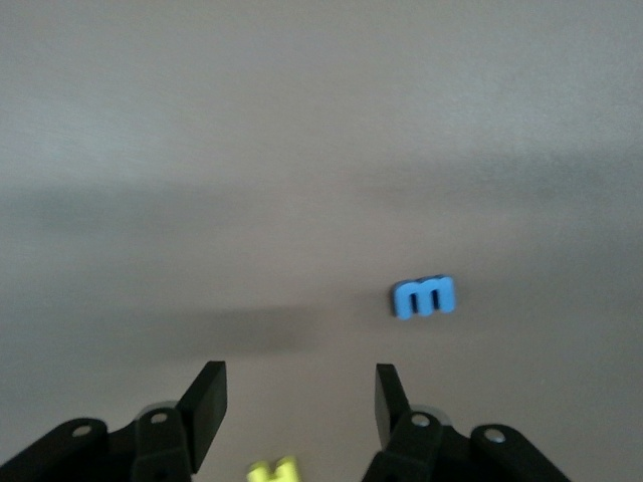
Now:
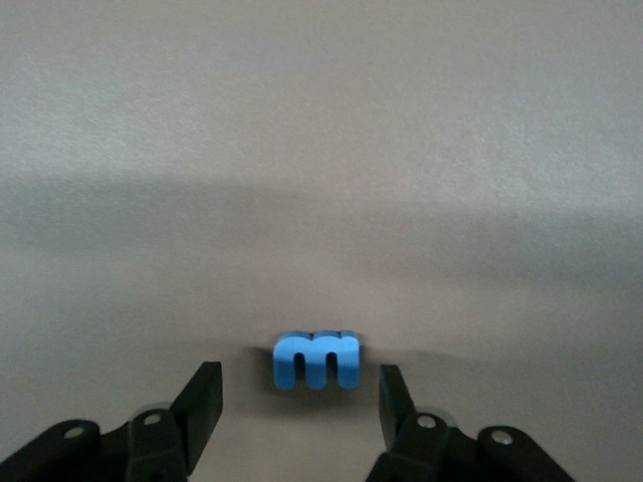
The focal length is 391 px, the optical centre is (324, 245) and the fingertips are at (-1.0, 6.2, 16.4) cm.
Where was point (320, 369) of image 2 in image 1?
[428, 302]
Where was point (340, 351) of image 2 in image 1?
[440, 288]
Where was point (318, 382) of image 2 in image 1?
[427, 310]
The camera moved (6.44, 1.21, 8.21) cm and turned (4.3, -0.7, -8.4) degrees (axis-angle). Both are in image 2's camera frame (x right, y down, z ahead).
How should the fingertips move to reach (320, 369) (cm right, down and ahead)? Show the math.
Match in image 1: (428, 302)
Lens distortion: small
With the camera's turn undone = (428, 302) rotated by (-4.3, 0.7, 8.4) degrees = (423, 348)
Shift in x = 423 - 320 = 103 px
Pixels from centre = 423 - 324 = 99 px
Depth = (focal length * move right - pixels from centre * move ahead) / shift = (391 * 6.44 - 99 * 8.21) / 103 = (2518.04 - 812.79) / 103 = 1705.25 / 103 = 16.6 cm
Right of the camera = (x - centre x) * depth / focal length = (320 - 324) * 16.6 / 391 = -0.2 cm
Down from the camera = (y - centre y) * depth / focal length = (369 - 245) * 16.6 / 391 = 5.3 cm
Offset = (right, down, depth) - fingertips = (-0.2, 5.3, 16.6) - (-1.0, 6.2, 16.4) = (0.8, -0.9, 0.2) cm
Would closing now pinch that exact spot? yes
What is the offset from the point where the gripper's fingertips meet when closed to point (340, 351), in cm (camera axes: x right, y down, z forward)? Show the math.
Match in image 1: (440, 288)
Lens distortion: small
With the camera's turn undone = (440, 288) rotated by (-4.3, 0.7, 8.4) degrees = (437, 335)
Shift in x = 437 - 340 = 97 px
Pixels from centre = 437 - 324 = 113 px
Depth = (focal length * move right - pixels from centre * move ahead) / shift = (391 * 6.44 - 113 * 8.21) / 97 = (2518.04 - 927.73) / 97 = 1590.31 / 97 = 16.4 cm
Right of the camera = (x - centre x) * depth / focal length = (340 - 324) * 16.4 / 391 = 0.7 cm
Down from the camera = (y - centre y) * depth / focal length = (351 - 245) * 16.4 / 391 = 4.4 cm
Offset = (right, down, depth) - fingertips = (0.7, 4.4, 16.4) - (-1.0, 6.2, 16.4) = (1.7, -1.8, 0.0) cm
Would closing now pinch that exact spot? maybe
